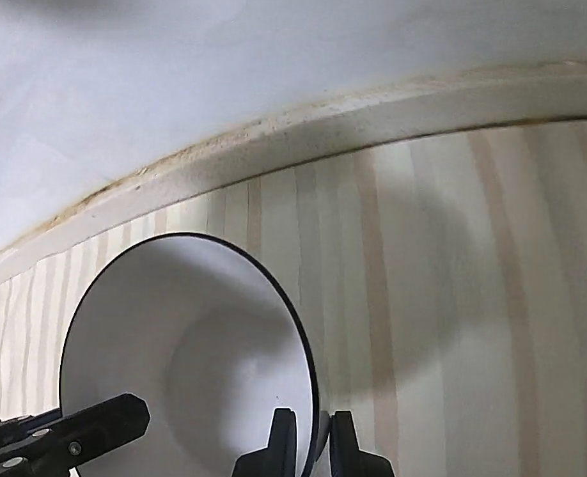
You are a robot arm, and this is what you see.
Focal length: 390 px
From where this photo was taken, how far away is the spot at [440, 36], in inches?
8.2 in
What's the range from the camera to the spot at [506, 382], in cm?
18.2 cm
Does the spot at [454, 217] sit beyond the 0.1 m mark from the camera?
yes
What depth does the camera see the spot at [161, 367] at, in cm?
15.2 cm
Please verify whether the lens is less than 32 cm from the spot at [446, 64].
yes
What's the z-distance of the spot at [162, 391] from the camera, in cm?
15.1 cm
